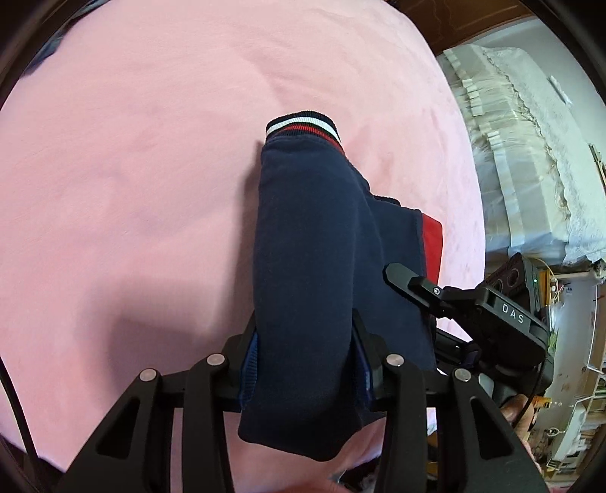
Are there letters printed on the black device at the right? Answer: Yes, it has letters on it.
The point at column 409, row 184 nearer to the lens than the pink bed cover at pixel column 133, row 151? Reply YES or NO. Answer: NO
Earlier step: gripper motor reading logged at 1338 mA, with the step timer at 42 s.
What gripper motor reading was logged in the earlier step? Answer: The gripper motor reading logged was 1338 mA.
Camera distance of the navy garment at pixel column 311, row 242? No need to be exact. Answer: The camera's distance to the navy garment at pixel column 311, row 242 comes out to 11 centimetres.
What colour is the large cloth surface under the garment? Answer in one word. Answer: Pink
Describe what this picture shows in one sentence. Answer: A black gripper is at a folded navy garment with a striped ribbed edge, lying on a pink cloth surface in a room with shelves in the background.
